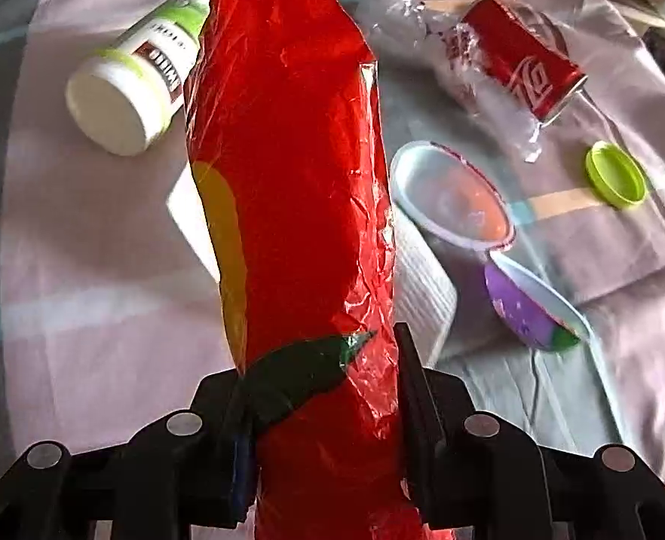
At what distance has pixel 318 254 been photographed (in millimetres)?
83

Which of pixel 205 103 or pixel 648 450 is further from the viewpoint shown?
pixel 648 450

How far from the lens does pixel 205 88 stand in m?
0.094

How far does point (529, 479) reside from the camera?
64 mm

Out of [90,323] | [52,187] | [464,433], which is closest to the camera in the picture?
[464,433]

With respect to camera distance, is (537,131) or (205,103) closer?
(205,103)

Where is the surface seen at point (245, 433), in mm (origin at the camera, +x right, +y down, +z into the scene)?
(-16, 30, 80)

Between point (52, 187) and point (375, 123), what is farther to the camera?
point (52, 187)

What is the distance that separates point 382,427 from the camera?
8.2 centimetres

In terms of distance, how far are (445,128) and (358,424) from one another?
0.769 ft

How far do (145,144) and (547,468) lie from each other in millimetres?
200

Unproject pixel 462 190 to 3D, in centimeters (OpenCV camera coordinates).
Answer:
(6.7, -4.0, 22.8)

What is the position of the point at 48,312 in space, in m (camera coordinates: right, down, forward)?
(-0.120, 0.021, 0.170)

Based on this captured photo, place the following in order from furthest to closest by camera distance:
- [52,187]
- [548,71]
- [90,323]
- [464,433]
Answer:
1. [548,71]
2. [52,187]
3. [90,323]
4. [464,433]

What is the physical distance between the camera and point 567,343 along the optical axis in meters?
0.188

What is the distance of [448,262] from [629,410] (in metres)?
0.142

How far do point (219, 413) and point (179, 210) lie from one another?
0.437ft

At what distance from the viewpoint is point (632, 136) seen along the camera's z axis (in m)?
0.328

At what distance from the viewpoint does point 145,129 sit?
187mm

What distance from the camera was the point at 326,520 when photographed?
0.259 feet

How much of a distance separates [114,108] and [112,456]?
16.0cm

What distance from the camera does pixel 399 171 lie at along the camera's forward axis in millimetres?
220

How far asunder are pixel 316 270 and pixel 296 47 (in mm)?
48
